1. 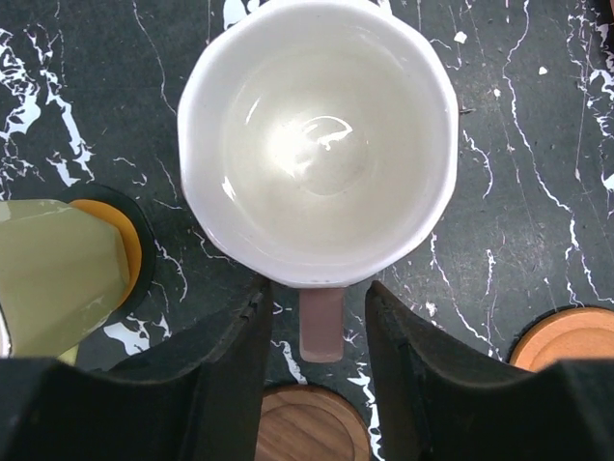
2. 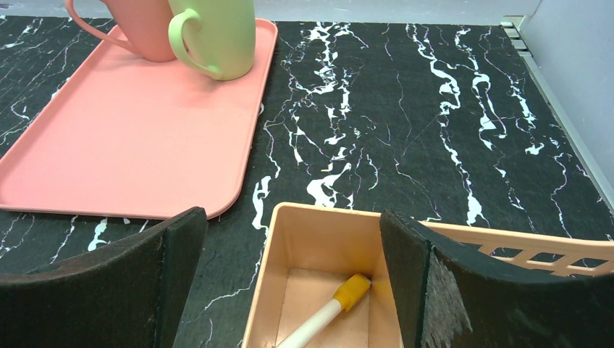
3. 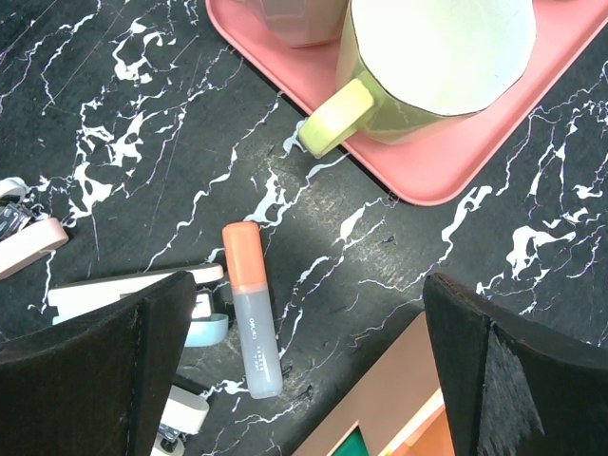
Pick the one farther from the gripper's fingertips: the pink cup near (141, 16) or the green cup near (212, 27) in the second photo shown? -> The pink cup.
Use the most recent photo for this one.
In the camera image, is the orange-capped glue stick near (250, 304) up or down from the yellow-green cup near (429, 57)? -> Down.
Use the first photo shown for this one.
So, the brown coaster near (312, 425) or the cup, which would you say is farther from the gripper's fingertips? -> The brown coaster.
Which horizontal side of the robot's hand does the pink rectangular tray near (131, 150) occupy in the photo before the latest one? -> Left.
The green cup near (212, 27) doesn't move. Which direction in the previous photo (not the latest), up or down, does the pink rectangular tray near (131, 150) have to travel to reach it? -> Up.
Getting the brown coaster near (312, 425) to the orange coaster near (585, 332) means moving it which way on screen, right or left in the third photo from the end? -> Right.
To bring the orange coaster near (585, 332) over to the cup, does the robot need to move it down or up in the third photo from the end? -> Up.
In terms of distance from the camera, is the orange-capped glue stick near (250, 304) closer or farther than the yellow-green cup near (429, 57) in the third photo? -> Farther.
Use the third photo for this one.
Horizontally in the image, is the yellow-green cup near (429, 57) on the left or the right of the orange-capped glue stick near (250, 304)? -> Right.
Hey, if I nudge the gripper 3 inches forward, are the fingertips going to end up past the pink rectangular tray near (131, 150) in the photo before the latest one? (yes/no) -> No.
